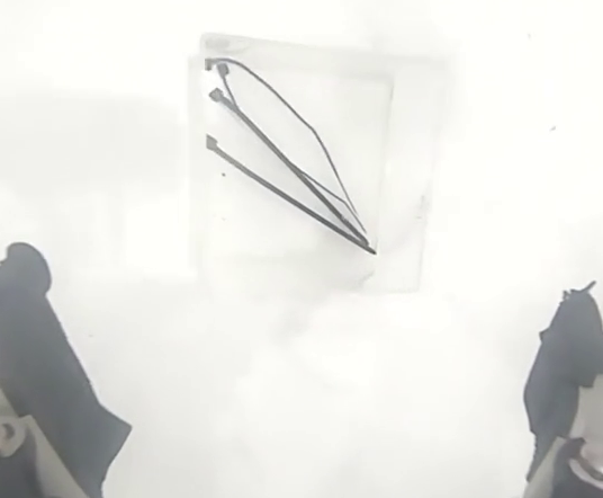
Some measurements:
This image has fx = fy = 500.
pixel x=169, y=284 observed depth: 230 mm.
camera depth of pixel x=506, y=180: 260 mm.
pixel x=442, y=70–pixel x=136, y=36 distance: 135 mm.
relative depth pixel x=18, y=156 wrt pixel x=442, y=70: -34 mm.
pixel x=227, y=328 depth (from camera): 241 mm.
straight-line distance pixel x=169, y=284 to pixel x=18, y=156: 78 mm.
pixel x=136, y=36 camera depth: 206 mm.
